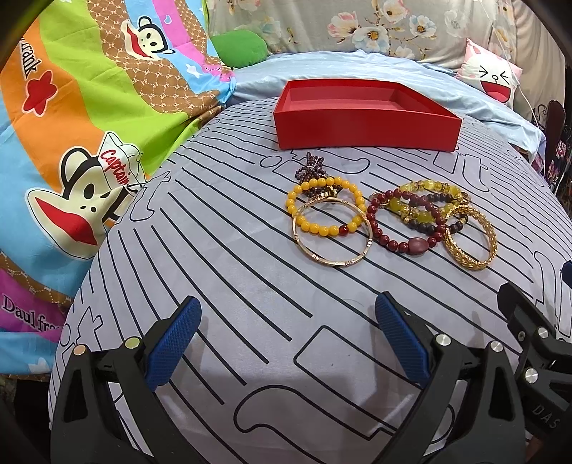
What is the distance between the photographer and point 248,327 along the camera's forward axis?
0.12m

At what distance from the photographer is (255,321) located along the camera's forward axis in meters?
0.12

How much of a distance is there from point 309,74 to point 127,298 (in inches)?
24.56

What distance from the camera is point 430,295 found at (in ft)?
0.38

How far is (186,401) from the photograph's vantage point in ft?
0.29

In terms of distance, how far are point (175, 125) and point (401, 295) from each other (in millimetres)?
437

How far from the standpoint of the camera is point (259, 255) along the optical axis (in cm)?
15.7

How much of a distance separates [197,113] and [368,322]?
47.8 centimetres

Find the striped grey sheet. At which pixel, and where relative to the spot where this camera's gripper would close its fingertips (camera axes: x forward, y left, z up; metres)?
[229, 271], offset (0.019, 0.040, 0.007)

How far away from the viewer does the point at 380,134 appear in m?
0.23

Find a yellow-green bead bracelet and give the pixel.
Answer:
[425,217]

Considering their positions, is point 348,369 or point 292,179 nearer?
point 348,369

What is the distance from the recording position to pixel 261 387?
3.78 inches

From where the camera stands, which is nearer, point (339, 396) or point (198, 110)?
point (339, 396)

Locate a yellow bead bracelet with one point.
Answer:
[324,205]

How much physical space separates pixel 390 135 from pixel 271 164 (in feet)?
0.48

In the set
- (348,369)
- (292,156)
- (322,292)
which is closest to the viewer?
(348,369)

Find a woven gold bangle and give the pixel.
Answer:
(470, 237)

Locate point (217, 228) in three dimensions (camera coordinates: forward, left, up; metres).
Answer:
(0.179, 0.057, 0.003)

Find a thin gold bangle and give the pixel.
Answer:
[333, 234]

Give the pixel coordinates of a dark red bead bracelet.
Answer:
(402, 223)

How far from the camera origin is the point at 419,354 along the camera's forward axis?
0.06 metres

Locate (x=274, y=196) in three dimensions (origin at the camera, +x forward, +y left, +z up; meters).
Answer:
(0.198, 0.011, 0.032)
